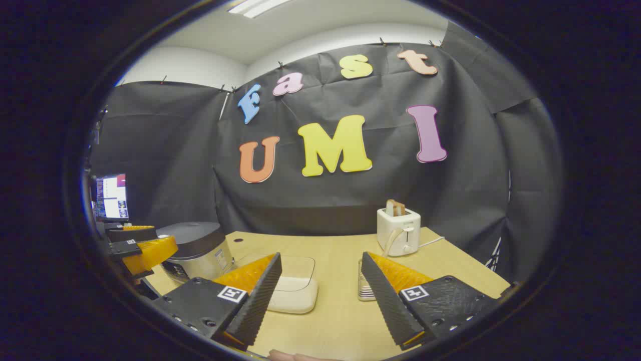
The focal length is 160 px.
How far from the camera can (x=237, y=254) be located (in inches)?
25.32

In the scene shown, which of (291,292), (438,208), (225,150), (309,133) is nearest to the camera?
(291,292)

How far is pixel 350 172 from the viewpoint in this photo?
75.2 centimetres

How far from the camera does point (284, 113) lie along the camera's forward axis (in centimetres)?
88.2

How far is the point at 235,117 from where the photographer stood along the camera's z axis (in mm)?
1050

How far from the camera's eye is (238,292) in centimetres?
6.7

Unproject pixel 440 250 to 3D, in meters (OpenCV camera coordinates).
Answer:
(0.419, 0.216, 0.422)

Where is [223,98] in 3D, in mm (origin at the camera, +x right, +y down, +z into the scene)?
(-887, -1021, 1085)

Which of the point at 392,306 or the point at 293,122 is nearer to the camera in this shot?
the point at 392,306

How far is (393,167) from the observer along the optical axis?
66.5 centimetres

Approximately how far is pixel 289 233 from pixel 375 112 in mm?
861

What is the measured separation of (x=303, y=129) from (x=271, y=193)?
0.44 meters

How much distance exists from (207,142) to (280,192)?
844 mm

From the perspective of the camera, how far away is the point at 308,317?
257 mm

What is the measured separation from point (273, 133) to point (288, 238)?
2.322 feet

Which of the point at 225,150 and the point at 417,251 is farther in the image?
the point at 225,150

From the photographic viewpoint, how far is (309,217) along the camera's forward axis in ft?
2.77

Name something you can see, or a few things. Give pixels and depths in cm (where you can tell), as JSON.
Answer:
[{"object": "white toaster", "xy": [398, 231], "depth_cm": 34.3}, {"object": "holder", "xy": [365, 286]}]
